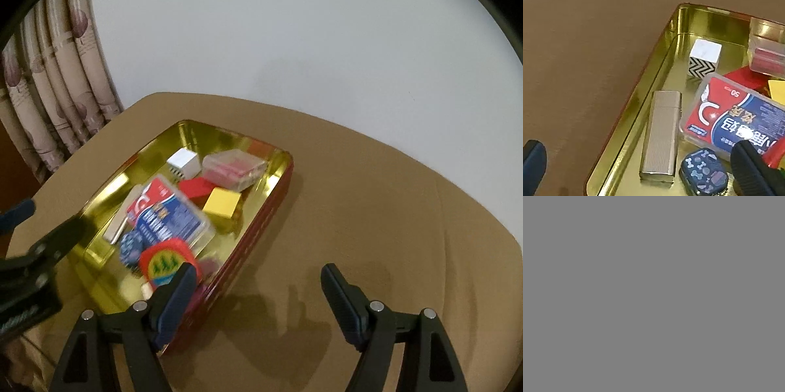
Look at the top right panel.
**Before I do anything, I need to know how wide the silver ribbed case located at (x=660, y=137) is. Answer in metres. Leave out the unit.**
0.028

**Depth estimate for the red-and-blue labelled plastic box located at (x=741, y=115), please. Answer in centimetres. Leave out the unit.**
18.8

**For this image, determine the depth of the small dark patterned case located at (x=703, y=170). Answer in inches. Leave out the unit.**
7.1

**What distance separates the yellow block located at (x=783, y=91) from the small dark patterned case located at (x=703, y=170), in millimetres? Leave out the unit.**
115

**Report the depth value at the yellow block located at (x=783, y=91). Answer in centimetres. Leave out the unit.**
21.4

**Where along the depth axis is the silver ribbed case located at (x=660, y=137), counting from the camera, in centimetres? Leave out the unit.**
20.5

